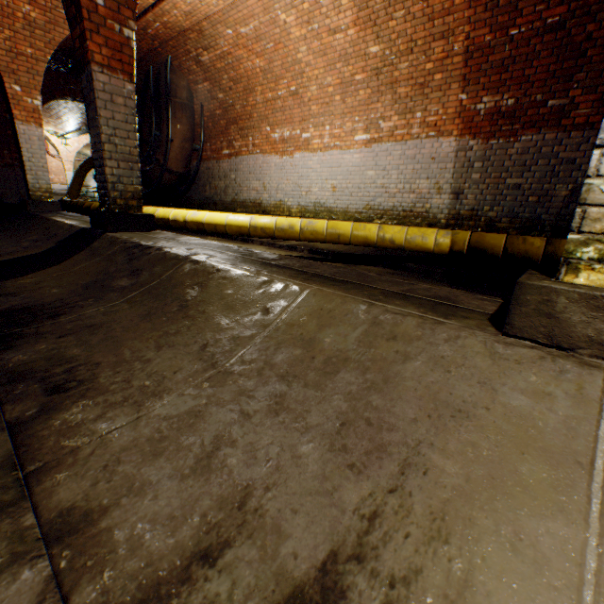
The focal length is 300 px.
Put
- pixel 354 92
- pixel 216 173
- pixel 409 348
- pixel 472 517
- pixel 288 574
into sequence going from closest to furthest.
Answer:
pixel 288 574 → pixel 472 517 → pixel 409 348 → pixel 354 92 → pixel 216 173

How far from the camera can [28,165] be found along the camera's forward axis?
6.84 meters

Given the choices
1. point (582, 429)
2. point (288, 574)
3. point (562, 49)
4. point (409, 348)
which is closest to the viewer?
point (288, 574)

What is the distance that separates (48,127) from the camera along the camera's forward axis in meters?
19.2

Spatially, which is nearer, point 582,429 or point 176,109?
point 582,429

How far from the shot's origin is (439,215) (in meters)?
5.99

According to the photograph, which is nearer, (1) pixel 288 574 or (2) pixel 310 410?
(1) pixel 288 574

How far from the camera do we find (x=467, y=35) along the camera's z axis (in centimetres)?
490

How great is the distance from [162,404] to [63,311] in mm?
1407

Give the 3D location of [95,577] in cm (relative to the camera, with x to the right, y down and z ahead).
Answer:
(-45, 60, 65)

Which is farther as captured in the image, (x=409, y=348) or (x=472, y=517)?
(x=409, y=348)

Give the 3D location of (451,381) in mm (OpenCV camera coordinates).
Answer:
(534, 285, 1078)

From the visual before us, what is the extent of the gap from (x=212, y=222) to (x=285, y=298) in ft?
15.3

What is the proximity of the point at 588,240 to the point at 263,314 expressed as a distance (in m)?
1.39

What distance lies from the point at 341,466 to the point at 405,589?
1.00 ft

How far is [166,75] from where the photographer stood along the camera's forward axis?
8.88 metres

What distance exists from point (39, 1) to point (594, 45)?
9.47 metres

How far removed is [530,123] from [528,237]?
201 centimetres

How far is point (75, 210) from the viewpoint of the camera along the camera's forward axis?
877cm

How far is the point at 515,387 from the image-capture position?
39.4 inches

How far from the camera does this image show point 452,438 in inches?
36.5

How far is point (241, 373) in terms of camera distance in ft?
4.37

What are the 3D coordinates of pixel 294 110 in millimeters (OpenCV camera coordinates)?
(-178, -4815, 7609)
